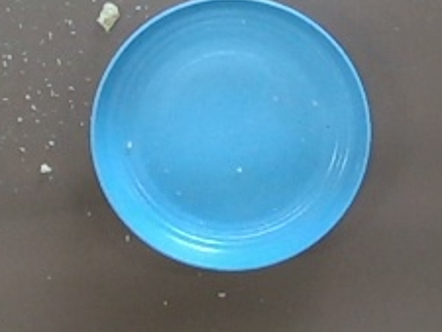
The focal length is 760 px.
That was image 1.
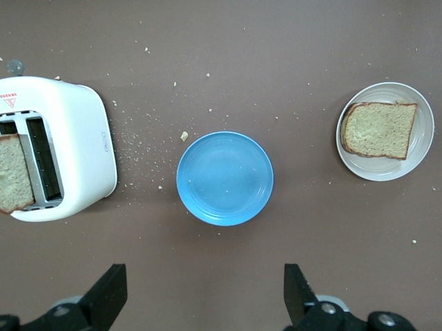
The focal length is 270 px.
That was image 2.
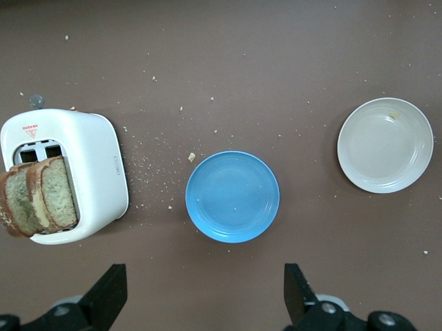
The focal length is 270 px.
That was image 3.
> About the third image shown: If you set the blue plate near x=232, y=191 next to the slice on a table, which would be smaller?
the slice
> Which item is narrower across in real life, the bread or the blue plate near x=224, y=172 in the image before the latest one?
the bread
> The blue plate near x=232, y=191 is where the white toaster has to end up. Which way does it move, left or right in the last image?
right
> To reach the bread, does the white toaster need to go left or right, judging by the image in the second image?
right
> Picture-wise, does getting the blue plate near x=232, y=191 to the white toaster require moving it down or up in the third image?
up
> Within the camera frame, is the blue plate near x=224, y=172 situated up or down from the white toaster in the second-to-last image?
down
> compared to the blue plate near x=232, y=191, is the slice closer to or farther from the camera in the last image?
closer
